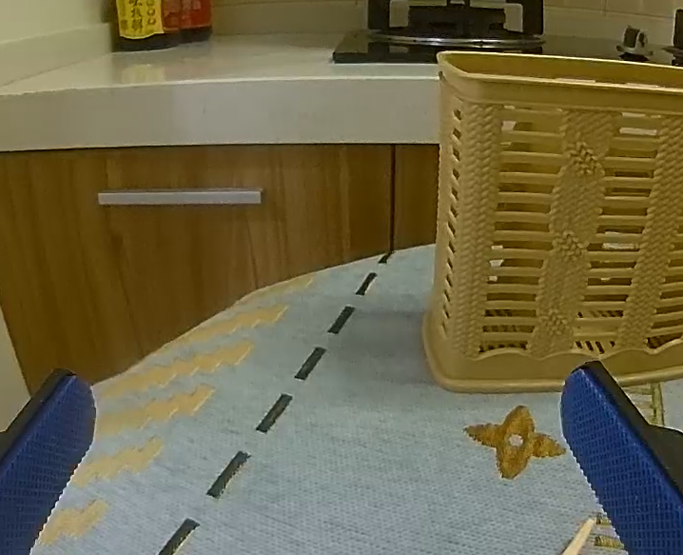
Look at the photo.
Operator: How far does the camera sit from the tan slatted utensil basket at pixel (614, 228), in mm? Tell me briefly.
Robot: The depth is 228 millimeters.
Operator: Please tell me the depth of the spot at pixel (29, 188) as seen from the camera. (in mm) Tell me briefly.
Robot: Maybe 469 millimeters.
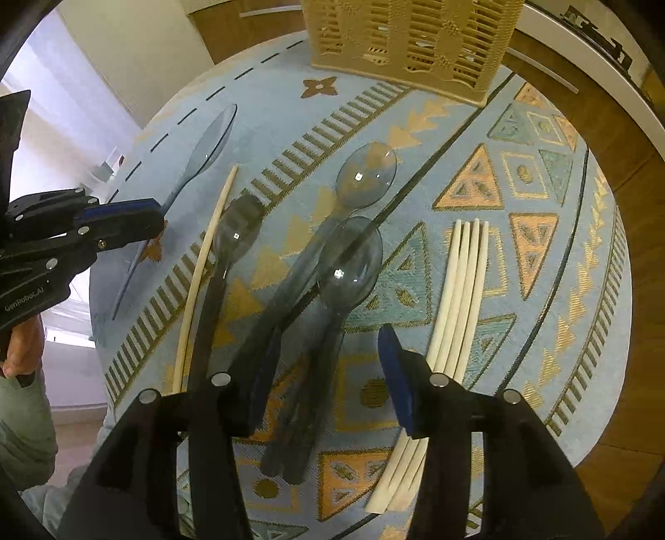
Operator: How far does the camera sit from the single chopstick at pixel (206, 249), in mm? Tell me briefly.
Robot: The depth is 161 millimeters.
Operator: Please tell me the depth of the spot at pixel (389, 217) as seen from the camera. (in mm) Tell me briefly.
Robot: Maybe 157 millimeters.
